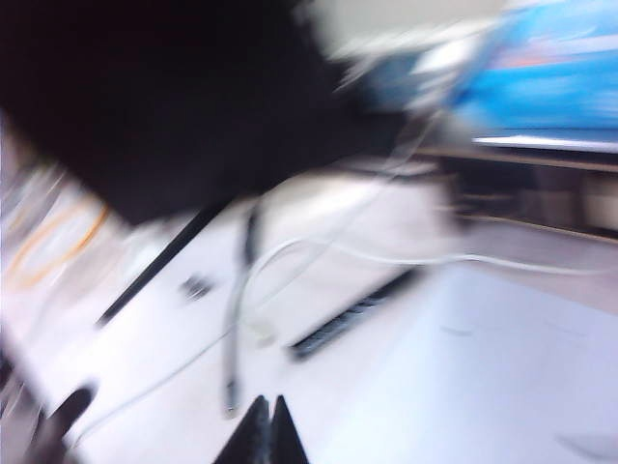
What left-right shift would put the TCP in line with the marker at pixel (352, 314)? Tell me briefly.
0.039m right, approximately.
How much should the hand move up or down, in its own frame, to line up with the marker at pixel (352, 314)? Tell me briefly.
Shift 0.192m down.
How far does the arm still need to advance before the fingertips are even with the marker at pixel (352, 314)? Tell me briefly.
Looks like 0.239m.
